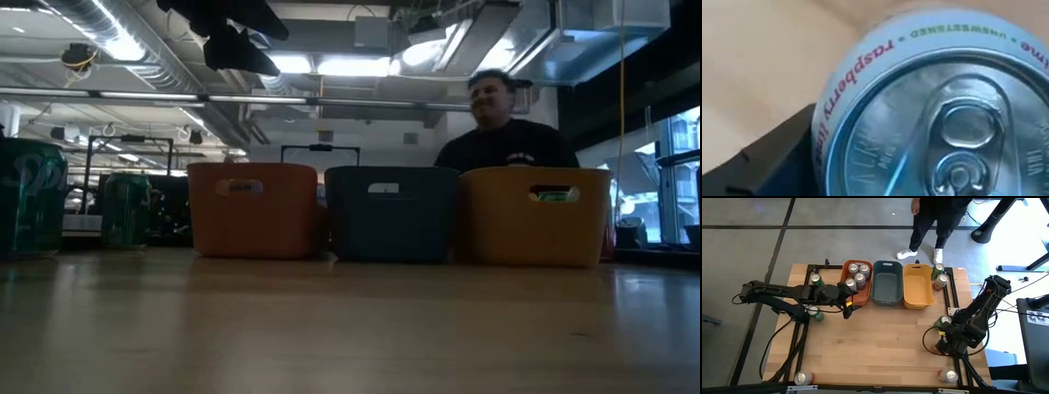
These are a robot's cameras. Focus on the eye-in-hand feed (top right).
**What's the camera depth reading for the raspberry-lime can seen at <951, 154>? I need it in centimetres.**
~8.0 centimeters

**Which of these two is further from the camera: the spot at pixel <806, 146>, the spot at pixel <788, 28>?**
the spot at pixel <788, 28>

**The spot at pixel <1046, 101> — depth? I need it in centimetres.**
~7.8 centimeters

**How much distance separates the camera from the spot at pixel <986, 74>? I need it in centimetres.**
~7.7 centimeters

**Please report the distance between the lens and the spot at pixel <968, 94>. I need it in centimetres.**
~7.8 centimeters

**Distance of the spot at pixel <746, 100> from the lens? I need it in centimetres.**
~26.8 centimeters

